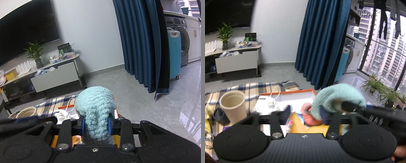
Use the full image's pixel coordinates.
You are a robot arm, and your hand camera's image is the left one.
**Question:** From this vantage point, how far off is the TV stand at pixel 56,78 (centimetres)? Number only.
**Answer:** 125.0

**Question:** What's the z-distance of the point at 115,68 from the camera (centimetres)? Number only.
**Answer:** 183.8

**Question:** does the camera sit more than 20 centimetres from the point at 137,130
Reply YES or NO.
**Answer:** NO

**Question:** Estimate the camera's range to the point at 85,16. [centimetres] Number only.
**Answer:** 142.5

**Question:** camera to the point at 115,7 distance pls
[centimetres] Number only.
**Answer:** 130.0

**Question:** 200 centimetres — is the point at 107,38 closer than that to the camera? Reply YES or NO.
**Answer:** YES

